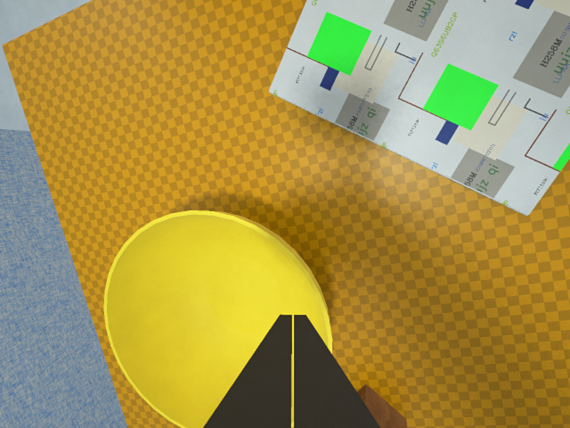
Nearer to camera: the bowl at (202, 307), or the book at (443, 86)? Use a full sentence.

Between the book at (443, 86) and the bowl at (202, 307), the nearer to the camera turns out to be the book.

I'm wondering how far the spot at (238, 234) is from the book at (443, 86). Use centimeters. Use a full sentence.

Going straight from the book at (443, 86) to the spot at (238, 234) covers 20.3 cm.

Distance between the bowl at (202, 307) and the spot at (367, 140) please
Use centimeters. Use a full sentence.

As the crow flies, the bowl at (202, 307) to the spot at (367, 140) is 22.7 cm.

How far from the camera would you say the spot at (110, 408) is, in centimeters? Use a full sentence.

The range from the camera to the spot at (110, 408) is 72.3 cm.

